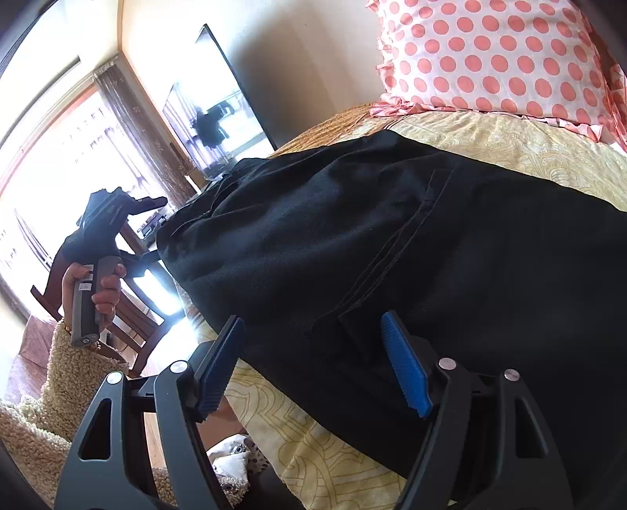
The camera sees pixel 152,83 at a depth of 179.1 centimetres.
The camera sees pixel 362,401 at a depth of 9.8 centimetres.
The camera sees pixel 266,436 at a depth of 10.3 centimetres.
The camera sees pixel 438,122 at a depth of 28.6 centimetres.
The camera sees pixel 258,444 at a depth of 10.2 centimetres.
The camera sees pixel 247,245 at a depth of 22.7 centimetres.
